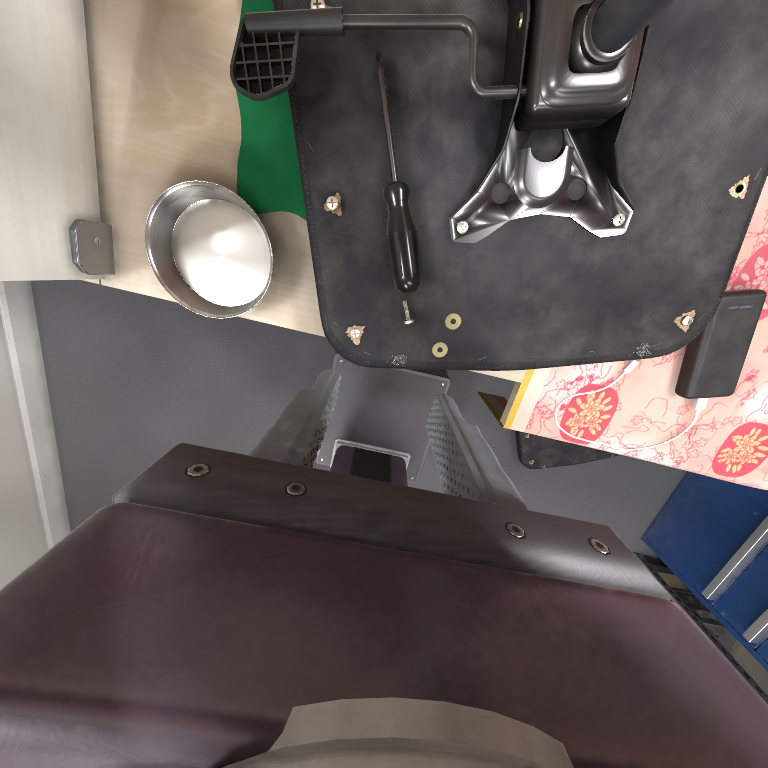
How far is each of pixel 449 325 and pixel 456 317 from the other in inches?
0.45

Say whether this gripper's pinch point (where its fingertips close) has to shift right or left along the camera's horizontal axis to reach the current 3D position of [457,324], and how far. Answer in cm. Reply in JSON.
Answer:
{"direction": "right", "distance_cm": 8.3}

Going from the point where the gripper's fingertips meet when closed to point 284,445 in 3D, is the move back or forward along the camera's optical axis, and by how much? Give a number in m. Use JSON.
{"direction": "back", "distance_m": 0.089}

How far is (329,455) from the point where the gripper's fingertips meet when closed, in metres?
0.961

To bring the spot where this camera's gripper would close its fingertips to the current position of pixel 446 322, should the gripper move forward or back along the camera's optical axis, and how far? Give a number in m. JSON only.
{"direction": "forward", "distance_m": 0.157}

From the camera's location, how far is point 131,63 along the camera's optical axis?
331 millimetres

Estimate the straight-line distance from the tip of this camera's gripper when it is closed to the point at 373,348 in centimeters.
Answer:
17.9

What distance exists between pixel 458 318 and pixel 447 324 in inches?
0.54

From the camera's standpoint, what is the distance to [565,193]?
0.973 feet

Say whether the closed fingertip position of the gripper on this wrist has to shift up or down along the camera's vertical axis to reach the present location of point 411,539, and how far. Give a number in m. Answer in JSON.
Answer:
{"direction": "down", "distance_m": 0.021}

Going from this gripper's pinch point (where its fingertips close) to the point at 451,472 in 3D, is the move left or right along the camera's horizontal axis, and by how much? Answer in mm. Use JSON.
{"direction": "right", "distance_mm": 28}

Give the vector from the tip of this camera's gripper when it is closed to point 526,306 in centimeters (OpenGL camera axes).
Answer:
(15.9, 9.7, -15.2)

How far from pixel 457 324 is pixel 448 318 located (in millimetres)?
13

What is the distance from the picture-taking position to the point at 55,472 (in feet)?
4.598

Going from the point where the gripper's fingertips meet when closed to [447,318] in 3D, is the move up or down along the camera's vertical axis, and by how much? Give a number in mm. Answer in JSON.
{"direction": "up", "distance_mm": 84}

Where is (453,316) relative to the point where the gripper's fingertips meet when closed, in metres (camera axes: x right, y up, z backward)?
(0.078, 0.086, -0.155)

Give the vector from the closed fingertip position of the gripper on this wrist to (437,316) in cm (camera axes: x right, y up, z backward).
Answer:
(6.0, 8.7, -15.7)

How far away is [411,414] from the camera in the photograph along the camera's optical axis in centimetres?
103.2

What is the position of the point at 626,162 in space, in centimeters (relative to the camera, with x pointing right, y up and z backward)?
(23.3, 21.3, -29.0)

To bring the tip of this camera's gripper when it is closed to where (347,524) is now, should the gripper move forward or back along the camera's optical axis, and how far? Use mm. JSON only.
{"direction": "back", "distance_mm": 126}
